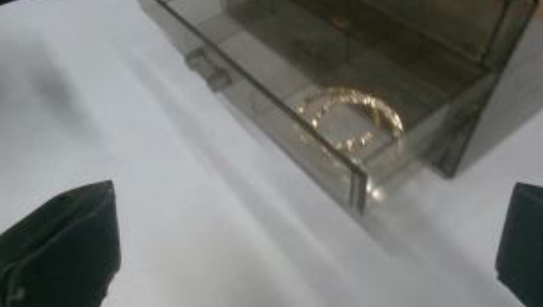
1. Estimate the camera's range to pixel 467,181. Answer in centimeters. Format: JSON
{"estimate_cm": 21.2}
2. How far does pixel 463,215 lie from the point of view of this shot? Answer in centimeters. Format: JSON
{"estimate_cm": 19.8}
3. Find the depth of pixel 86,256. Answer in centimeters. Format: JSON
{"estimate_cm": 6.9}
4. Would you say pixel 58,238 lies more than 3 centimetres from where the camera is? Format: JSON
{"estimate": true}
